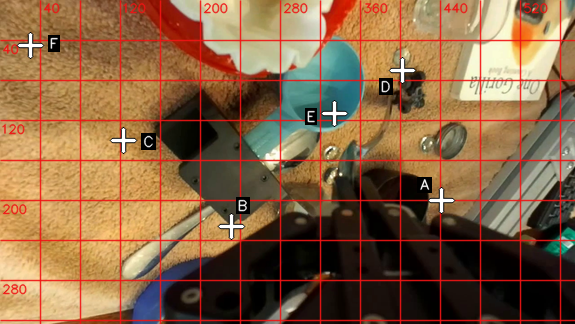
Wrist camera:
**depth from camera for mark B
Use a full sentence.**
Seen from the camera, mark B lies at a depth of 296 mm.

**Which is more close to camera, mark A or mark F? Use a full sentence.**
For mark A versus mark F, closer to the camera is mark F.

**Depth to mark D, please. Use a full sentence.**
From where the picture was taken, mark D is about 325 mm away.

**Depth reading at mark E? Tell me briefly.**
Mark E sits 273 mm from the camera.

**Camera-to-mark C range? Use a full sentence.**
From the look of it, mark C is 227 mm from the camera.

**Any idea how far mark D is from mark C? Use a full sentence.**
The vector from mark D to mark C has a length of 258 mm.

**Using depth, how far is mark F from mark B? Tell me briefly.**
Straight-line distance, mark F to mark B: 190 mm.

